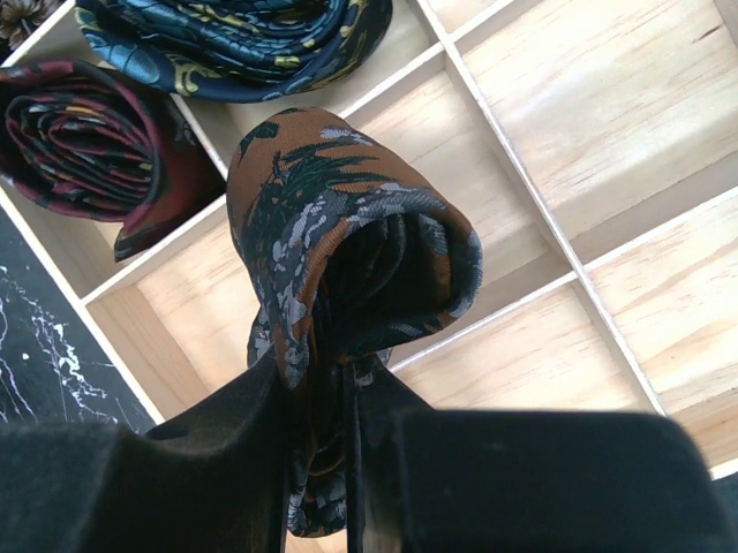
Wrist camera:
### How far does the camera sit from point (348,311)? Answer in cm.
12.9

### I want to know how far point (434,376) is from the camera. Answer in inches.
11.1

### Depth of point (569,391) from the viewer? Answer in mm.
273

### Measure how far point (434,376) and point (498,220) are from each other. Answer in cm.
9.3

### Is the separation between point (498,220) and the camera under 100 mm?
No.

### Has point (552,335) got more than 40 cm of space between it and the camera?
No.

